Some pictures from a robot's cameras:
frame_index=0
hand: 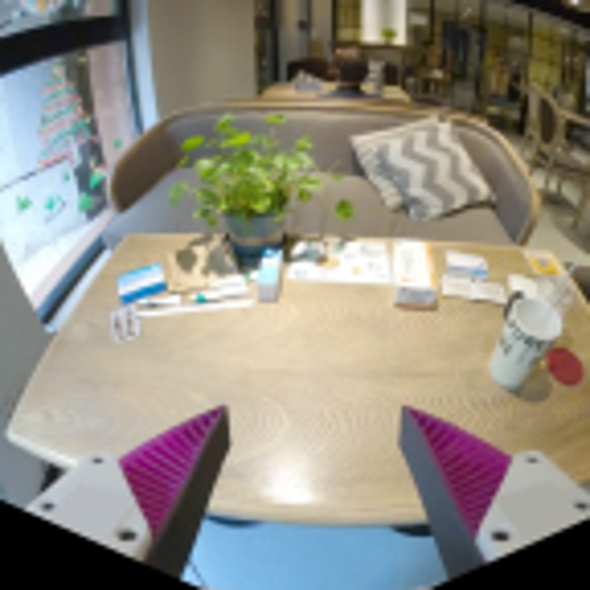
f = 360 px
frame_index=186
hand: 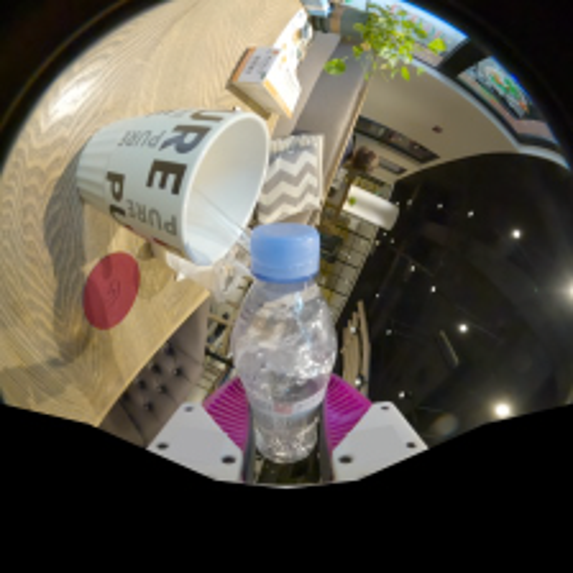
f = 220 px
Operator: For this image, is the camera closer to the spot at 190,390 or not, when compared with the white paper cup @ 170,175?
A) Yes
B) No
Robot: B
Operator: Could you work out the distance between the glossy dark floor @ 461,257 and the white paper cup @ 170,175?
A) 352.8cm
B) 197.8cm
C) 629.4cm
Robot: A
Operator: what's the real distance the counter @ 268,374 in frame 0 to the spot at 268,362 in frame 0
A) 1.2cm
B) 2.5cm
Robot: B
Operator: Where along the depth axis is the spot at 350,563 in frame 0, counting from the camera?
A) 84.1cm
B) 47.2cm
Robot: A
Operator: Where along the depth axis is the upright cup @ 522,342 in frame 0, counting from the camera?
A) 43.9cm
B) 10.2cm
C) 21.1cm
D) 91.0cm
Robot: A
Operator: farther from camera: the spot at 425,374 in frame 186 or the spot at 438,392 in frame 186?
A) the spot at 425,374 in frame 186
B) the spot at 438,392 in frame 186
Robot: A
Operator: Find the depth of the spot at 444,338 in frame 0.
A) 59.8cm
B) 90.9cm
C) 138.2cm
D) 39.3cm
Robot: A
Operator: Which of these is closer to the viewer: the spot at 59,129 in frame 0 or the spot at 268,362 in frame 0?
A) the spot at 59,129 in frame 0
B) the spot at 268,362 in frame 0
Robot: B
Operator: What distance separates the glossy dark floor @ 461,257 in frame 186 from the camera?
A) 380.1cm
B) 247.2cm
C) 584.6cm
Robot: B
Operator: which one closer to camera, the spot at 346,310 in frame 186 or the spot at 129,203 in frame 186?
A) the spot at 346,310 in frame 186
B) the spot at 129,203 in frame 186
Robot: B
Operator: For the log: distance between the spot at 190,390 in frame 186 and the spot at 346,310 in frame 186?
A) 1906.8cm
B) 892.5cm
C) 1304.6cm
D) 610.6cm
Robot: D
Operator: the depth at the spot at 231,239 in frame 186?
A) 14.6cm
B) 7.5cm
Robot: A
